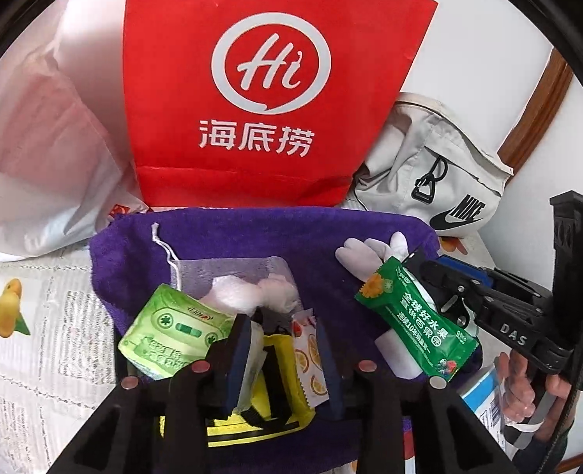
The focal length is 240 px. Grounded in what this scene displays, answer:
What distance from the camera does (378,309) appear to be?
0.18m

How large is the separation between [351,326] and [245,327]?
0.434ft

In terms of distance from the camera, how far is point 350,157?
0.732 feet

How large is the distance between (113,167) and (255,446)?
265 mm

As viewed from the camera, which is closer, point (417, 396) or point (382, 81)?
point (417, 396)

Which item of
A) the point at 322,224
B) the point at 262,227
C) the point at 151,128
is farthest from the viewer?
the point at 322,224

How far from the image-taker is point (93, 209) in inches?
6.44

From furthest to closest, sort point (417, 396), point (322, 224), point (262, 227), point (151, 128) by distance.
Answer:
point (322, 224) > point (262, 227) > point (151, 128) > point (417, 396)

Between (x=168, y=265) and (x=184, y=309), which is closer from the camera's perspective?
(x=184, y=309)

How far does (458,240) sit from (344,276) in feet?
0.98

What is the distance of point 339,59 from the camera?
0.464 feet

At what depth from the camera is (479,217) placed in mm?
321

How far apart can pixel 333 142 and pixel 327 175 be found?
0.126 feet

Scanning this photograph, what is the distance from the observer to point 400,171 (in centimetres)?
26.8

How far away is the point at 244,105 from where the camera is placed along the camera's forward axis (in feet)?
0.53

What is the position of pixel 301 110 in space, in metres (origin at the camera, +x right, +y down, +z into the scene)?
(0.009, -0.102, 0.175)

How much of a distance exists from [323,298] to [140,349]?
0.16 m

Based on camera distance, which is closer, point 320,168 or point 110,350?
point 110,350

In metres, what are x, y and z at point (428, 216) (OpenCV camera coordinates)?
(0.190, -0.032, 0.292)

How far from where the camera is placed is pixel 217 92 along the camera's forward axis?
0.15 m

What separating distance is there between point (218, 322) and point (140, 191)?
18.2cm

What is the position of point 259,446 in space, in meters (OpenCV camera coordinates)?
(-0.020, 0.139, 0.114)

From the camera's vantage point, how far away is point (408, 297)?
179 millimetres
